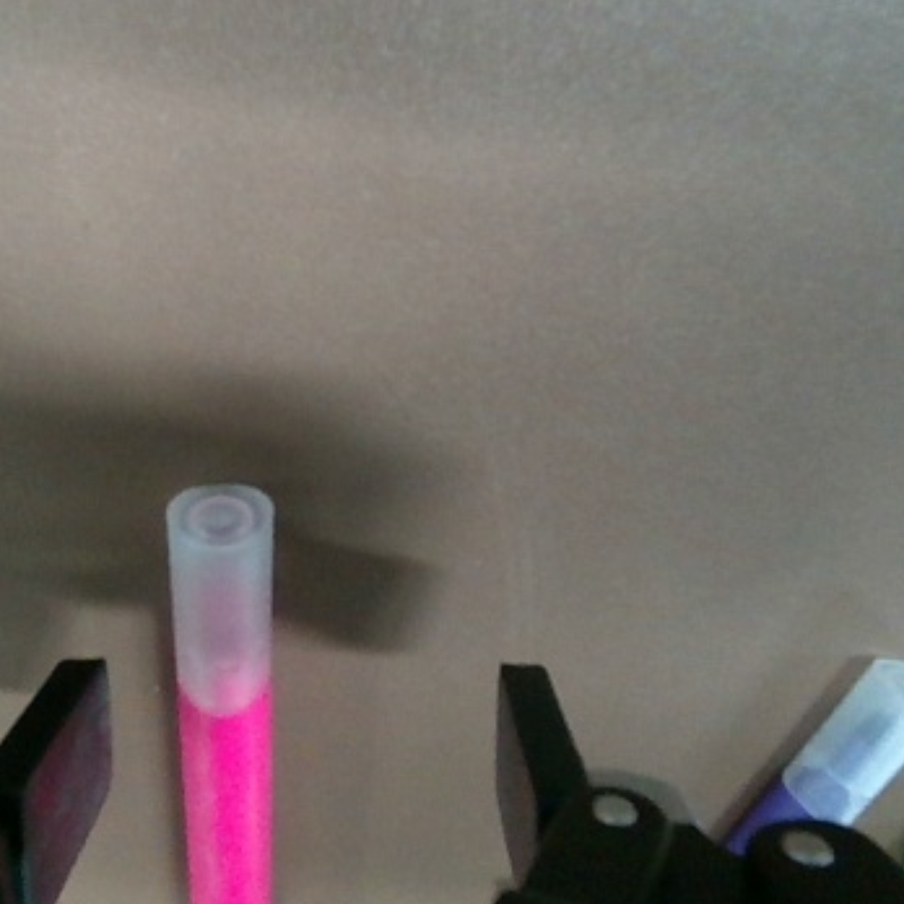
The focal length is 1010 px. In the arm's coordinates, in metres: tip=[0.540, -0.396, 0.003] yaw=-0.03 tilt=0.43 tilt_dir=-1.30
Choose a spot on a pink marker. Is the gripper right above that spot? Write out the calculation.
Pink marker: pixel (219, 528)
Spot straight below the gripper: (293, 696)
Offset right in the image ≈ -0.009 m
Offset up in the image ≈ 0.046 m
Image right, in the arm's axes = (cos(yaw), sin(yaw)) = (cos(-0.03), sin(-0.03)) = (1.000, -0.030)
Image up, in the arm's axes = (-sin(yaw), cos(yaw)) = (0.030, 1.000)
Move = offset right × image right + offset up × image up = -0.009 × (1.000, -0.030) + 0.046 × (0.030, 1.000) = (-0.008, 0.046) m
Goal = tip + move = (0.540, -0.396) + (-0.008, 0.046) = (0.532, -0.350) m
Distance to move = √((-0.008)² + 0.046²) = 0.047 m
Lined up (within 0.02 m)? 0.047 ≥ 0.02, so no
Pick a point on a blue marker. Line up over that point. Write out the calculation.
Blue marker: pixel (889, 713)
Spot straight below the gripper: (293, 696)
Offset right in the image ≈ 0.112 m
Offset up in the image ≈ -0.016 m
Image right, in the arm's axes = (cos(yaw), sin(yaw)) = (cos(-0.03), sin(-0.03)) = (1.000, -0.030)
Image up, in the arm's axes = (-sin(yaw), cos(yaw)) = (0.030, 1.000)
Move = offset right × image right + offset up × image up = 0.112 × (1.000, -0.030) + (-0.016) × (0.030, 1.000) = (0.112, -0.019) m
Goal = tip + move = (0.540, -0.396) + (0.112, -0.019) = (0.652, -0.415) m
Distance to move = √(0.112² + (-0.019)²) = 0.114 m
Lined up already (within 0.02 m)? 0.114 ≥ 0.02, so no
